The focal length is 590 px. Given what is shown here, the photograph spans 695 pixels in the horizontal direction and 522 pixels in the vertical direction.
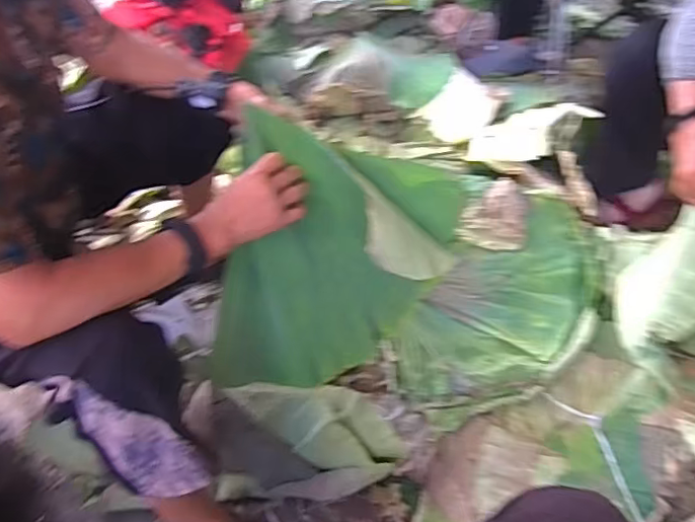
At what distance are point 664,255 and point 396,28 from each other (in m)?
1.054

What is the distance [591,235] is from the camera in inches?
42.37

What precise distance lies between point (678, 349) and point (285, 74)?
1.089 meters

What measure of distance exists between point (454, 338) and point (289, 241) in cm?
37.4

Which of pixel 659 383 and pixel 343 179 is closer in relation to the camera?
pixel 343 179

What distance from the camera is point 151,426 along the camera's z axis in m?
0.591

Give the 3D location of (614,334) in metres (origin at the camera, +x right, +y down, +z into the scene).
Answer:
(0.429, 0.118, 0.984)

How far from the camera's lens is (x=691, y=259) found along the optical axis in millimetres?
841

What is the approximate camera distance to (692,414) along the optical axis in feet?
2.897

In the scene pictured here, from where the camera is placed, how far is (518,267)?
3.418ft

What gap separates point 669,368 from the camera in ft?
3.117

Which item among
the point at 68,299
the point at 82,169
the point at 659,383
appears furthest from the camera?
the point at 659,383

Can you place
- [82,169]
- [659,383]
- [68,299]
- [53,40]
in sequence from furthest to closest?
[659,383] > [82,169] > [53,40] > [68,299]

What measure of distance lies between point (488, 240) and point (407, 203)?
12.16 inches

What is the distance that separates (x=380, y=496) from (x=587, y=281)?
49.1cm

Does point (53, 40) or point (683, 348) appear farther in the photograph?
point (683, 348)

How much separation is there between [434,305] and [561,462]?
30.3cm

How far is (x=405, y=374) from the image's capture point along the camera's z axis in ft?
3.234

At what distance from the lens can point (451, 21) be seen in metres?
1.826

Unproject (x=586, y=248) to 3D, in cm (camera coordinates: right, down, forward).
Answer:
(41.4, -2.3, 105.5)

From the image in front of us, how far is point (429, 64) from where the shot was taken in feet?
4.877

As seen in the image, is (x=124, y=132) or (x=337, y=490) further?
(x=124, y=132)

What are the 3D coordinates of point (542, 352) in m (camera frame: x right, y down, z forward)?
(0.303, 0.141, 0.950)
